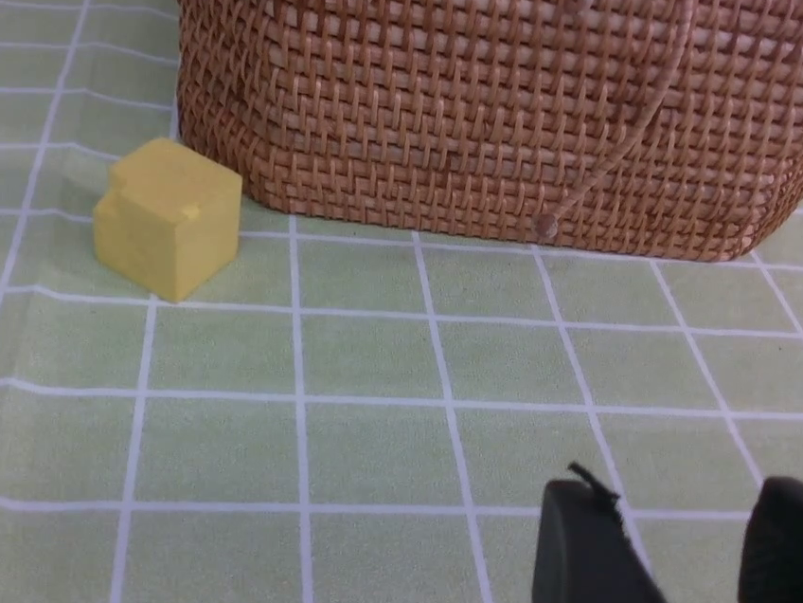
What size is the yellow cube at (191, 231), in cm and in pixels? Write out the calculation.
Real size ≈ 5.0 cm
Endpoints: (109, 190), (236, 254)
Size in the image = √((236 − 109)² + (254 − 190)²) = 142 px
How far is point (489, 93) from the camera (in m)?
0.29
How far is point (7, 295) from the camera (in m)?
0.28
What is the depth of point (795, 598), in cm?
10.6
